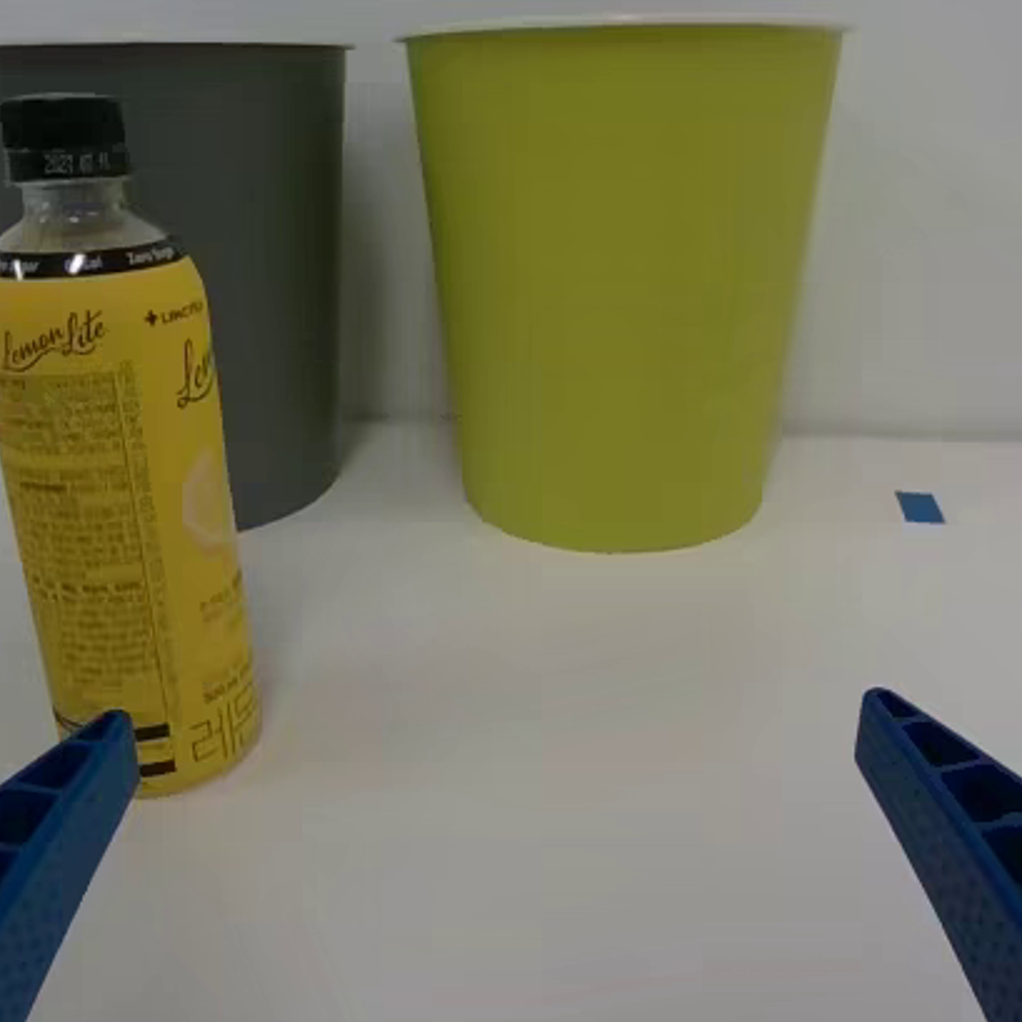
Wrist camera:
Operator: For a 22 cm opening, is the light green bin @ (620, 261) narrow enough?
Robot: Yes
